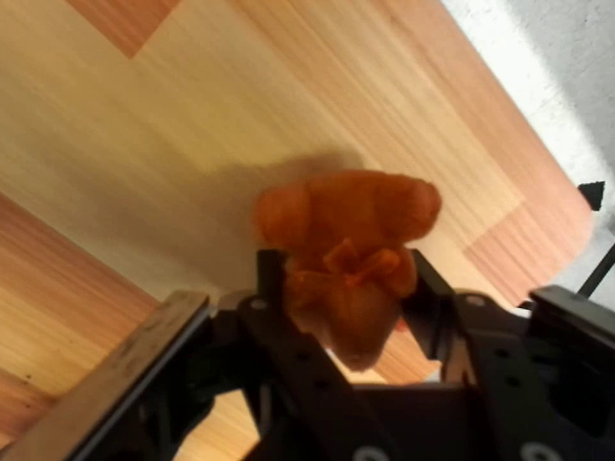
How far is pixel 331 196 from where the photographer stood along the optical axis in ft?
0.496

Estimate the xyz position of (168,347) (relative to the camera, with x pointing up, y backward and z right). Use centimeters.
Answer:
(-2.6, -10.1, -3.1)

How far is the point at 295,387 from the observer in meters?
0.086

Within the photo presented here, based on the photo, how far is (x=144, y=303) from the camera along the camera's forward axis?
0.182m

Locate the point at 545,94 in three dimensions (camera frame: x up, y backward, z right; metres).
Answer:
(0.246, -0.887, 0.428)

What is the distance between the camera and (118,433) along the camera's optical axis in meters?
0.079

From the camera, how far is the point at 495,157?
0.615 feet

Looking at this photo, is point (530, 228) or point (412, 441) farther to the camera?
point (530, 228)

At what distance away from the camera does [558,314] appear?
0.121m

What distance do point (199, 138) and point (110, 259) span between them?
0.058 m

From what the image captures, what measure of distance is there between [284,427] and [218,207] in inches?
4.07

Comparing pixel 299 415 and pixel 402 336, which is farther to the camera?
pixel 402 336

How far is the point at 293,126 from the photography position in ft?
0.548

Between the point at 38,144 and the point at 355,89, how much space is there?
0.110m

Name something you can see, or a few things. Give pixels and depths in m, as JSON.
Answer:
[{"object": "bench", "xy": [118, 115], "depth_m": 0.154}, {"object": "orange plush toy", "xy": [348, 256], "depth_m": 0.144}]

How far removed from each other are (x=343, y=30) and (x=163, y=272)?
0.359 feet

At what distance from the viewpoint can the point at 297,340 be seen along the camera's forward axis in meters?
0.100

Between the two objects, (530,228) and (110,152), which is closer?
(110,152)
